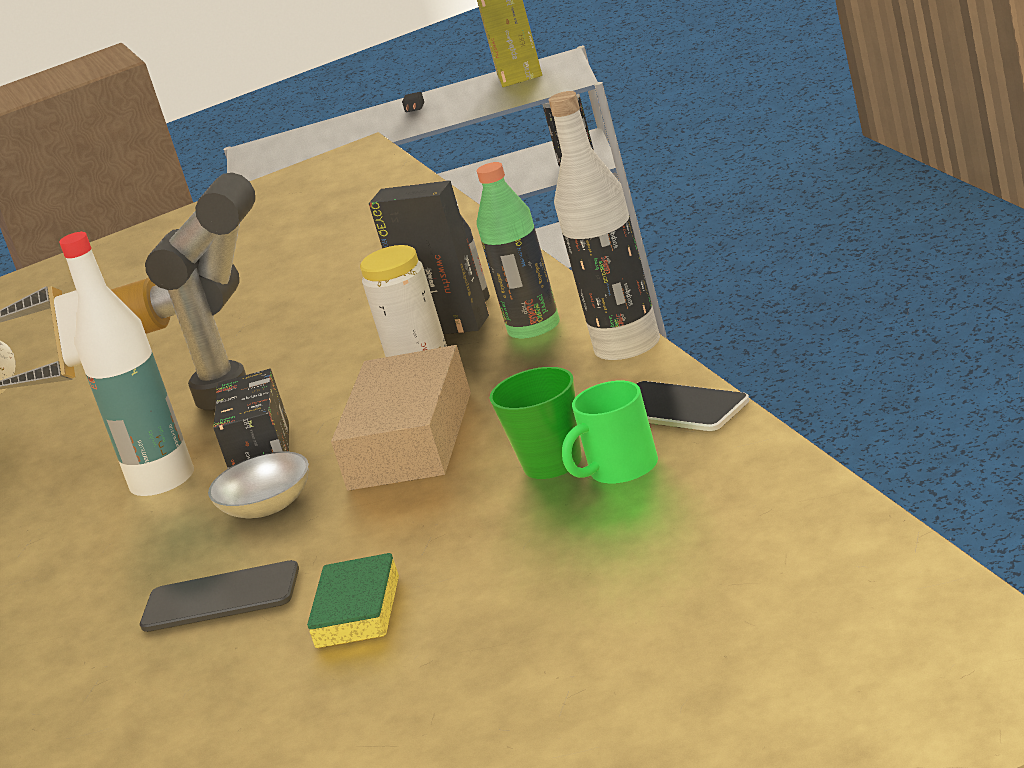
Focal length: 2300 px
Is the sponge @ (x=353, y=600) less than 400 centimetres from the camera? True or false?

True.

Tell me the depth offset from the mug @ (x=611, y=433) to the spot at pixel (x=299, y=106). Use cm.

449

distance from camera to the bowl @ (x=260, y=484) (cm)?

249

Find the depth of the spot at pixel (x=431, y=415). Use cm.

241

Let me know the depth of the jar @ (x=401, y=301). Use cm.

261

is the spot at pixel (x=163, y=270) further away than 100 centimetres from cam
True or false?

True.

Estimate the camera's range to the spot at pixel (x=656, y=341). Use cm.

257

Checking: how far is the spot at pixel (x=183, y=498) from my camera right now (cm)?

253

